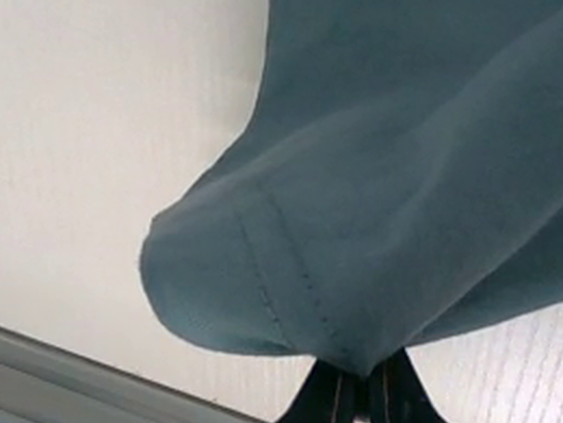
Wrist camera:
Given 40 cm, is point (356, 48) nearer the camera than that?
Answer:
yes
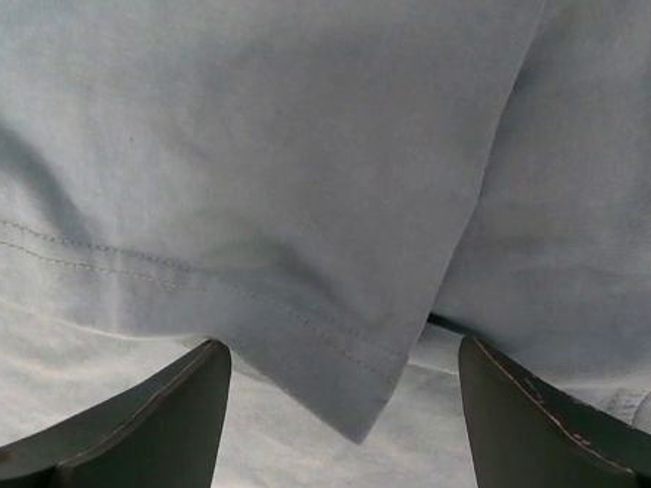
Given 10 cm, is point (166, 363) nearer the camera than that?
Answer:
no
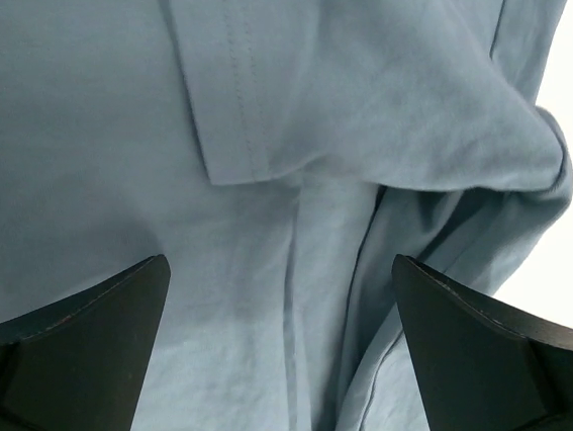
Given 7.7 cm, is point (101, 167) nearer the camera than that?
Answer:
no
